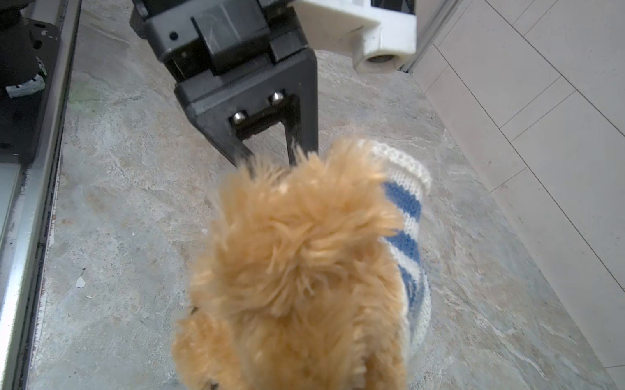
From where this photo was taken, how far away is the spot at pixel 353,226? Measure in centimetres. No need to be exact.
8 cm.
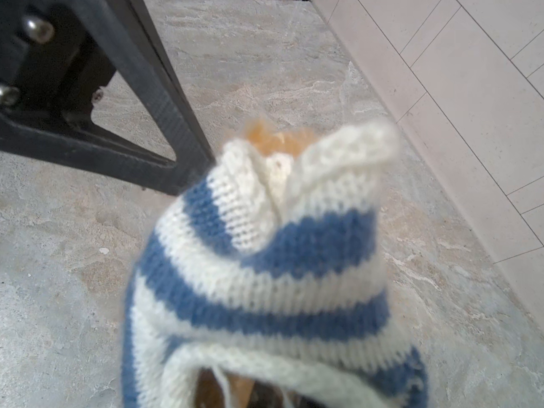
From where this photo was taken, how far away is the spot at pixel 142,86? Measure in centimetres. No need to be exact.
9 cm.
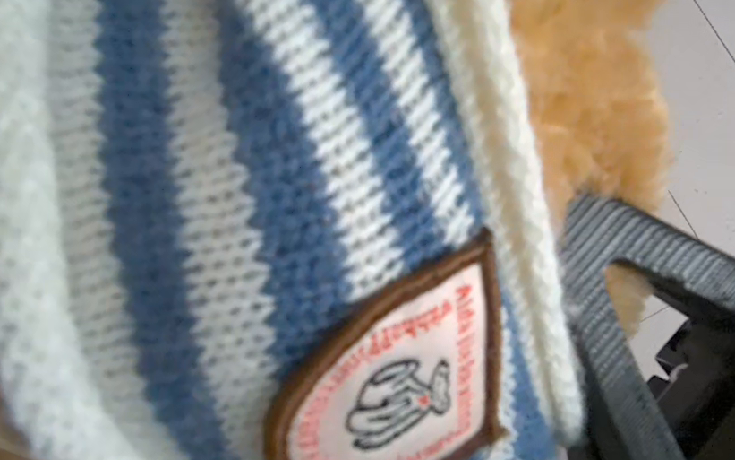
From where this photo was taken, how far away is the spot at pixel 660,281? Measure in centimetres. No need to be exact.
12 cm.
